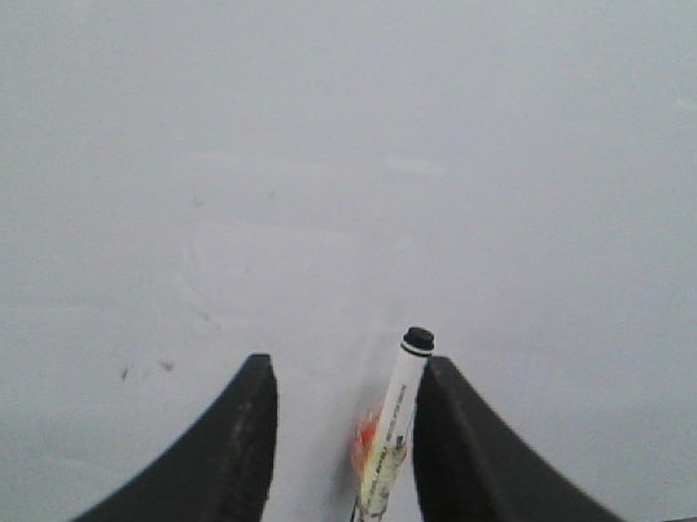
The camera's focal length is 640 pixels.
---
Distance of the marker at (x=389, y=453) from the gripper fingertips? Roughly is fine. Looks like 21 cm.
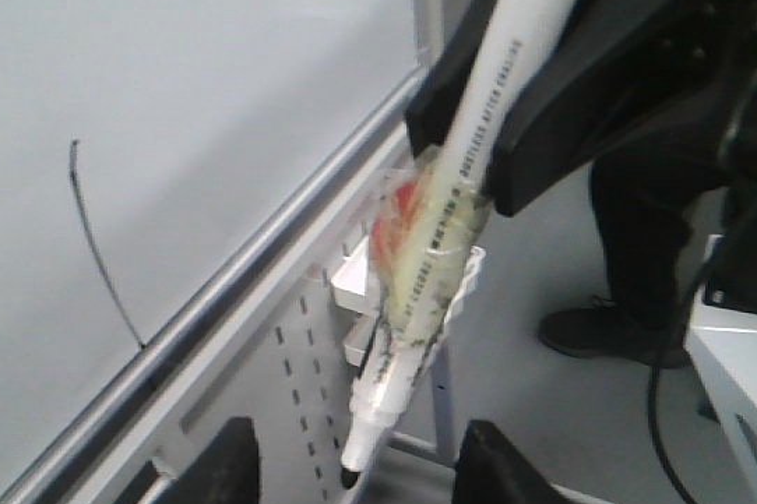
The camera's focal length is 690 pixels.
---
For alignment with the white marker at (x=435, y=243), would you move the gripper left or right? Looks like right.
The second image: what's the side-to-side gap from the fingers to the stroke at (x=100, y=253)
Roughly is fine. About 14 cm to the left.
